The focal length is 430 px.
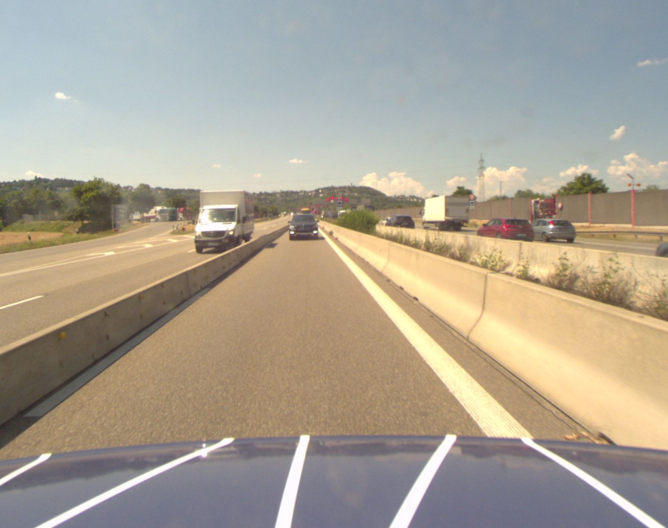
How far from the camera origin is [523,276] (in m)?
9.86

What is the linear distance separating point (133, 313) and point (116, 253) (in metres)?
19.1

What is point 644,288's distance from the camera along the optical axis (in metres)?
6.87

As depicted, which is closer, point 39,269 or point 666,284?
point 666,284

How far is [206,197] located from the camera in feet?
69.9

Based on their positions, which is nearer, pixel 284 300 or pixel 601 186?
pixel 284 300

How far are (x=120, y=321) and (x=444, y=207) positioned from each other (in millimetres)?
42337

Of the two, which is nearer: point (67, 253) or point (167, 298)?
point (167, 298)

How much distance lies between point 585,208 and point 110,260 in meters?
47.3

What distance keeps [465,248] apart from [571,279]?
18.1ft

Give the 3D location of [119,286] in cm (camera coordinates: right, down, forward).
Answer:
(-566, 57, 1106)

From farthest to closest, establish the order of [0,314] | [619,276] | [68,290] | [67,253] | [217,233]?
[67,253] → [217,233] → [68,290] → [0,314] → [619,276]

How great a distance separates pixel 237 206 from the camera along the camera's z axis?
70.0 ft

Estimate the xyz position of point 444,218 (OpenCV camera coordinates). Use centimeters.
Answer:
(1124, -476, 4507)

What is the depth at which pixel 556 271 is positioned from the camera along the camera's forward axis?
29.9 ft

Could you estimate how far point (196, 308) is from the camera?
27.0ft

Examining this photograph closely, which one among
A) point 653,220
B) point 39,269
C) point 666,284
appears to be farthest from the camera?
point 653,220

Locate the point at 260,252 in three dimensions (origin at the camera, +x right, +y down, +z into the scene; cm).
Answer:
(-347, -57, 1984)

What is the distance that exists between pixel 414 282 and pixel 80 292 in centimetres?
791

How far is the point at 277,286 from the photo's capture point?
10499 millimetres

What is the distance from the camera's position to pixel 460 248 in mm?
14304

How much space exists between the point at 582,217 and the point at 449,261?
4195 cm

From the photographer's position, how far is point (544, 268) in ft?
31.3
